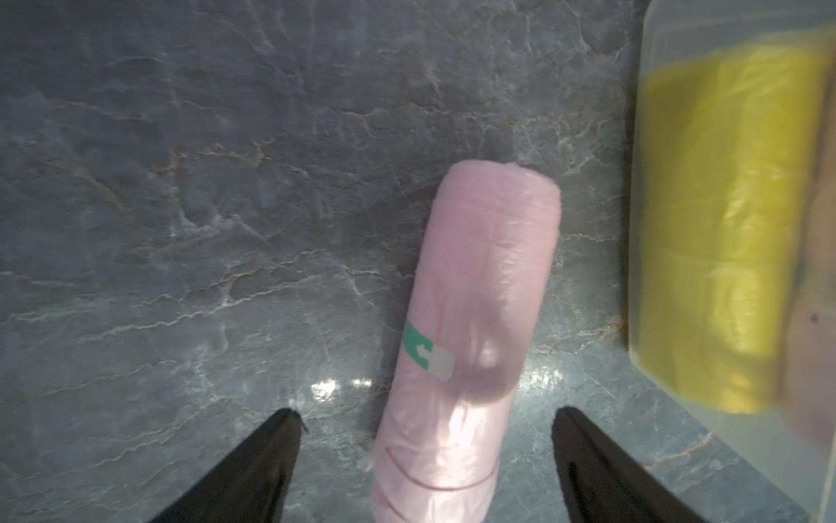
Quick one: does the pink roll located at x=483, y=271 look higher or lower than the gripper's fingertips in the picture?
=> higher
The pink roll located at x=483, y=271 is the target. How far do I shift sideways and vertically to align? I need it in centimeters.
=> 2.0cm to the right / 4.2cm up
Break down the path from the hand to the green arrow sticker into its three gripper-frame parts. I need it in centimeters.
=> 0.6cm to the right / 1.3cm up / 1.3cm forward
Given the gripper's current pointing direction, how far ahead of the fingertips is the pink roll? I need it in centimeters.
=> 2.0cm
